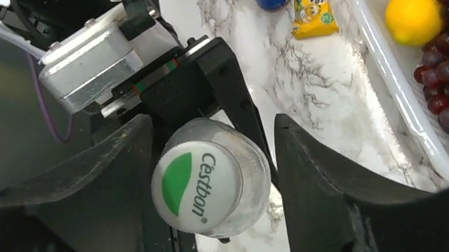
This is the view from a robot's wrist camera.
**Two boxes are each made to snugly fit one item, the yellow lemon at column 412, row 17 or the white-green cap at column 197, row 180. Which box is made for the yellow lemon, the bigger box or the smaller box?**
The bigger box

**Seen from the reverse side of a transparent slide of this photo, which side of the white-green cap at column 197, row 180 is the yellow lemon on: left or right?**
Left

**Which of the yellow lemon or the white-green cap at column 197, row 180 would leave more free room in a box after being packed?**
The white-green cap

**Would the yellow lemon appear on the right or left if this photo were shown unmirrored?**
Right

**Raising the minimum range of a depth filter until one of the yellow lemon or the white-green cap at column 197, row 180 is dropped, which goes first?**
The white-green cap

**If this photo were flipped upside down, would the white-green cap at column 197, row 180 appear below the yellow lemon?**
No

